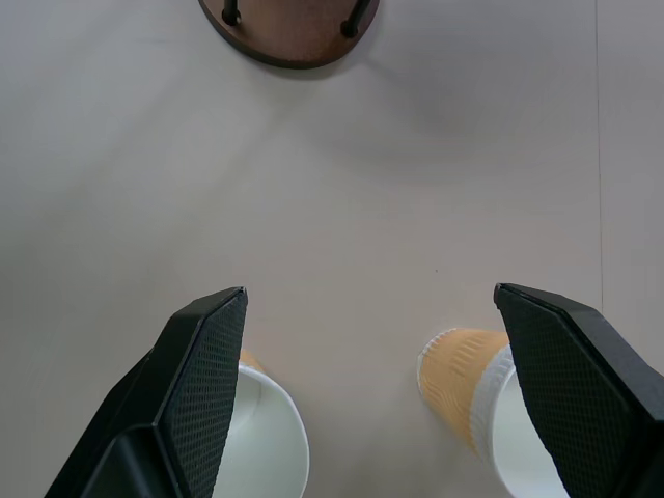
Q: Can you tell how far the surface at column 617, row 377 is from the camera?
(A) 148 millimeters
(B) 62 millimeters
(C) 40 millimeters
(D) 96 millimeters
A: (B)
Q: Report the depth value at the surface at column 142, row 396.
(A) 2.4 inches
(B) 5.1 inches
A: (A)
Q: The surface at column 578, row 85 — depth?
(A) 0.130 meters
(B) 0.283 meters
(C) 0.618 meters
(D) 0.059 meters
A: (B)
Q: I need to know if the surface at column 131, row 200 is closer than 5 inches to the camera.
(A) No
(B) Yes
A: (A)
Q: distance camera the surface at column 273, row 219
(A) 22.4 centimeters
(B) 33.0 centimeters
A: (A)
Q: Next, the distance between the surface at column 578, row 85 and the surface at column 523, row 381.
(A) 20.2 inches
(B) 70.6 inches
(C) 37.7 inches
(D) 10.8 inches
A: (D)
